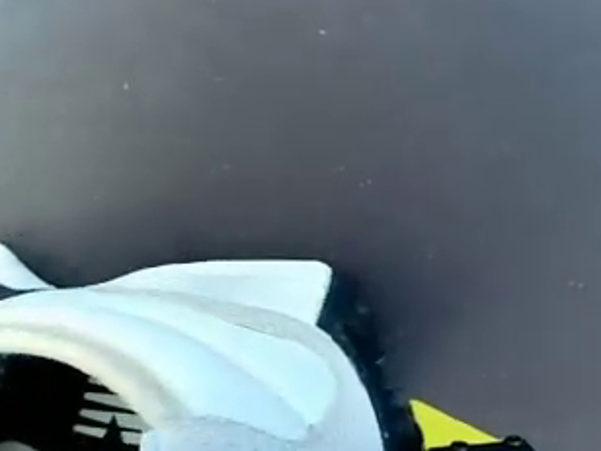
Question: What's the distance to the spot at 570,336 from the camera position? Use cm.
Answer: about 12.7 cm

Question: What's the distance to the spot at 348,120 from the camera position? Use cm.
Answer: about 14.9 cm

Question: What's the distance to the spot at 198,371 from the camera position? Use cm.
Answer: about 7.0 cm

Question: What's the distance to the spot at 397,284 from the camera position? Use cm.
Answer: about 14.0 cm

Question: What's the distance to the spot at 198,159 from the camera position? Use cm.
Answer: about 15.8 cm

